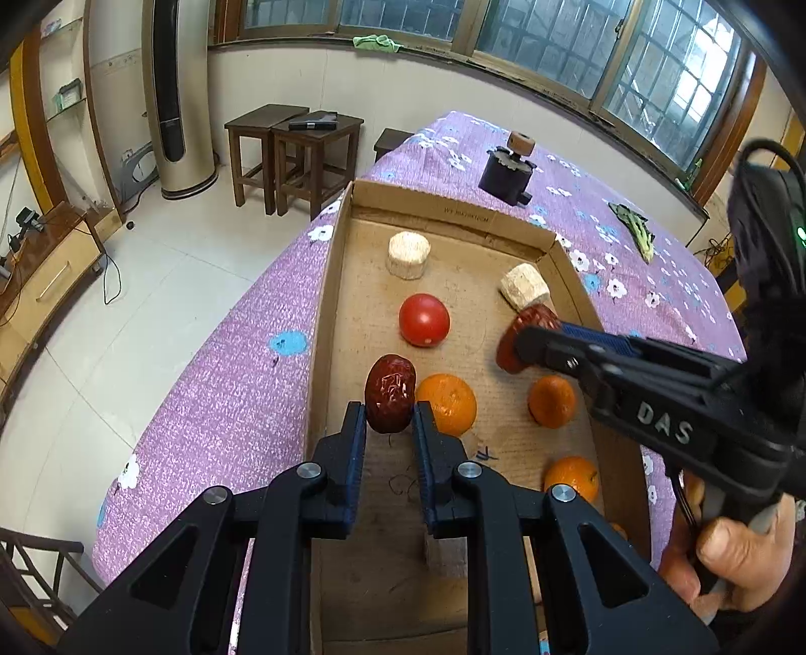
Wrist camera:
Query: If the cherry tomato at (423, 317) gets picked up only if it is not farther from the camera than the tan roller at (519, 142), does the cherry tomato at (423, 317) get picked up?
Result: yes
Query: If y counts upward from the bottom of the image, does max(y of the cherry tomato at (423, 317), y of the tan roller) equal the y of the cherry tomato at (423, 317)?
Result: no
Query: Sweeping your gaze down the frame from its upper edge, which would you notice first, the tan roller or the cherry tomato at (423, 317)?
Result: the tan roller
